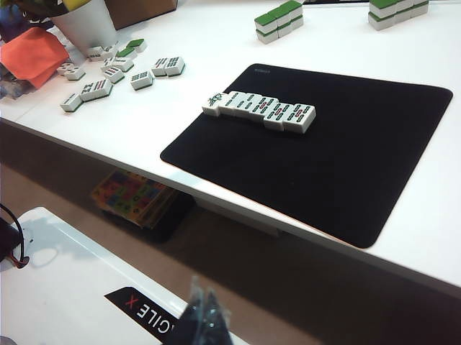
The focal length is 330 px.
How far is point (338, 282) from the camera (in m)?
1.14
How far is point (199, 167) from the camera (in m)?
0.51
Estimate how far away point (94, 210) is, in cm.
173.5
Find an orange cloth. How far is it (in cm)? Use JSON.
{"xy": [32, 55], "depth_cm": 88.5}
